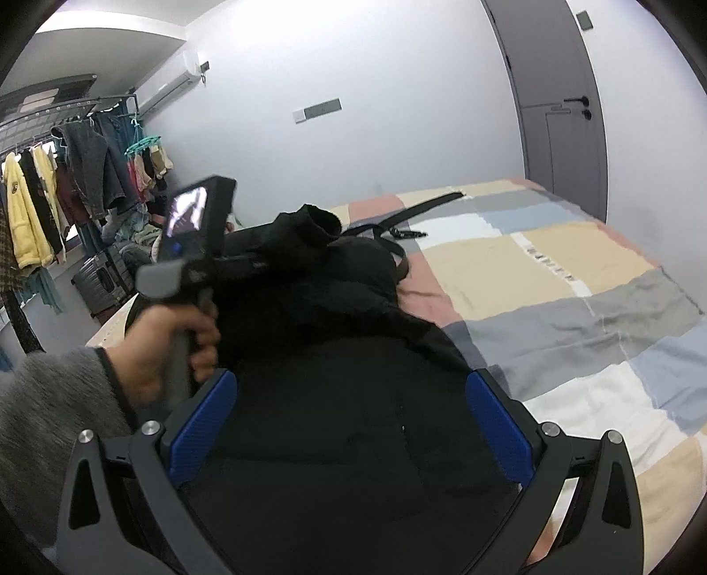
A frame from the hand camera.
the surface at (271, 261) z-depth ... 313mm.
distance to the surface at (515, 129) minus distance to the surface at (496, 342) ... 1118mm.
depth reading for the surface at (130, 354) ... 174mm.
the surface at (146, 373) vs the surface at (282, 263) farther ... The surface at (282, 263).
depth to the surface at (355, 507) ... 141mm.
